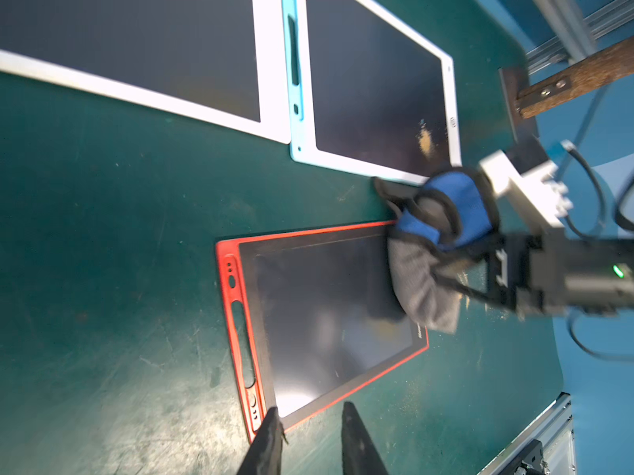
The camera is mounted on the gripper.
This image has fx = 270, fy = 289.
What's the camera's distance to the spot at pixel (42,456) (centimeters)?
Close to 12.3 cm.
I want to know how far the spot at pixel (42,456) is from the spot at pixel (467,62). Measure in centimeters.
Straight line: 60.3 cm.
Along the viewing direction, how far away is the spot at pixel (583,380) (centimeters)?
It's roughly 53.4 cm from the lens.
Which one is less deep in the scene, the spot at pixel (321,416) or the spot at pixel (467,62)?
the spot at pixel (321,416)
